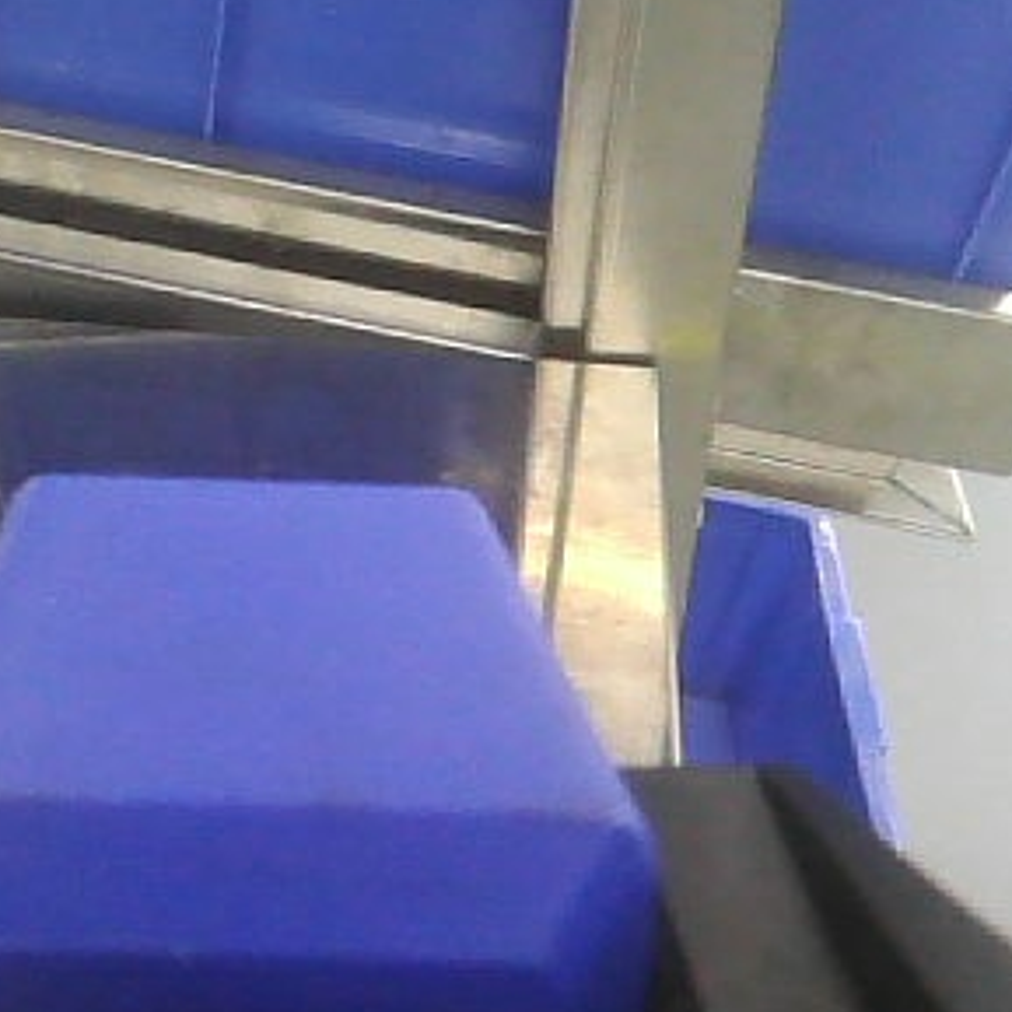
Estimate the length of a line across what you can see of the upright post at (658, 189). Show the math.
Physical span ≈ 6.5 cm
Endpoints: (555, 176), (750, 201)
Span in pixels = √((750 − 555)² + (201 − 176)²) = 197 px
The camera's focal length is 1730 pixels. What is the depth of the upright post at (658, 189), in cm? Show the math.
Distance from the camera = focal length × physical span / span in pixels = 1730 × 6.5 / 197 = 57.1 cm
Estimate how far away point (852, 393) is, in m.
0.663
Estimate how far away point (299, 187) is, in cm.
64.9
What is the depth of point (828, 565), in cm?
115.1
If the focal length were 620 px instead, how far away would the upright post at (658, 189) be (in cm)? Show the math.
Distance from the camera = focal length × physical span / span in pixels = 620 × 6.5 / 197 = 20.5 cm
